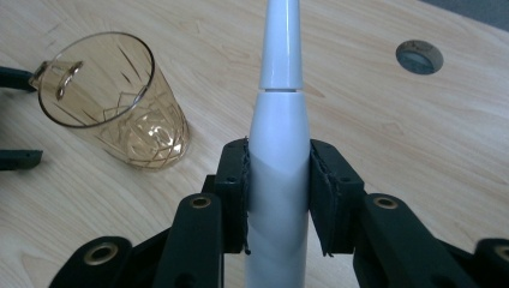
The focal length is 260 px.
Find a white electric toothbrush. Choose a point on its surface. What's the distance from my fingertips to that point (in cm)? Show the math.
Where the fingertips would meet: at (274, 159), depth: about 11.2 cm
White electric toothbrush: at (280, 127), depth: about 8.6 cm
Ahead = object depth - fingertip depth = 8.6 - 11.2 = -2.6 cm
Right of the fingertips: about 0.0 cm
Down from the fingertips: about -1.2 cm
Distance = sqrt(ahead^2 + right^2 + down^2) = sqrt((-2.6)^2 + 0.0^2 + (-1.2)^2) = 2.9 cm
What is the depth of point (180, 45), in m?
0.310
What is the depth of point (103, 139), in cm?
17.1
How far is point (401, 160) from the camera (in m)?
0.240
